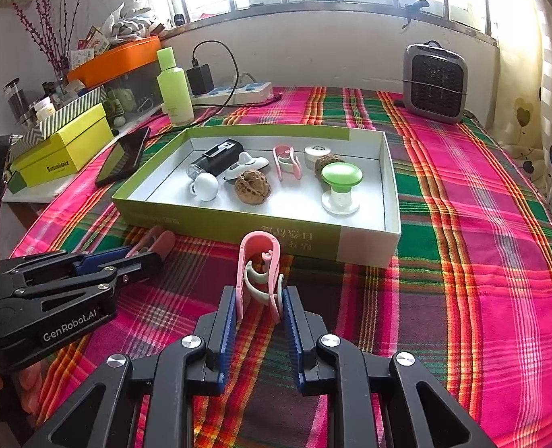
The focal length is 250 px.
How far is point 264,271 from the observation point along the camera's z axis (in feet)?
0.42

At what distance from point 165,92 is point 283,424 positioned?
471 mm

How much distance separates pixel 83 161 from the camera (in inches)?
14.93

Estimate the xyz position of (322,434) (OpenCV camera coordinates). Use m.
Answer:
(0.026, 0.106, 0.090)

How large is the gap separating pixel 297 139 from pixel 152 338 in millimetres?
236

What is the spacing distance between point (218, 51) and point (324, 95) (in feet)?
1.12

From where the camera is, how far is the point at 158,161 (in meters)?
0.25

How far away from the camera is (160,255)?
175 millimetres

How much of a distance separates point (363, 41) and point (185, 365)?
2.202ft

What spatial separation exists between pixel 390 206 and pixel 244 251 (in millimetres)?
115

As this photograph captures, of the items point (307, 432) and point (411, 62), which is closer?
point (307, 432)

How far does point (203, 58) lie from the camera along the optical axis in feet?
1.85

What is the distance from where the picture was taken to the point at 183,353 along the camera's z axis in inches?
2.61

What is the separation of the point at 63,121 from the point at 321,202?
50.7 centimetres

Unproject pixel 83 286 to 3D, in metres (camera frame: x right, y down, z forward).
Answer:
(-0.106, 0.034, 0.103)

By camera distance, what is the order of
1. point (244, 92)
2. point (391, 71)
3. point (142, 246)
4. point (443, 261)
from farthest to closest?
point (391, 71) → point (244, 92) → point (142, 246) → point (443, 261)

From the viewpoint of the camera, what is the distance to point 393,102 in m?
0.41

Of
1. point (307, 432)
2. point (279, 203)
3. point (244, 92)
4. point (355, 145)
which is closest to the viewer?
point (307, 432)

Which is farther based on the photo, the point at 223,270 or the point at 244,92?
the point at 244,92

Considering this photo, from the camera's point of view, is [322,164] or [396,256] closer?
[396,256]

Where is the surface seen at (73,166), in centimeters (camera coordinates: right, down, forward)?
(-39.2, -11.9, 35.7)

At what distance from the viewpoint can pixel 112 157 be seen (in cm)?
33.8

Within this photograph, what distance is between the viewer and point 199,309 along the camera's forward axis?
0.496ft
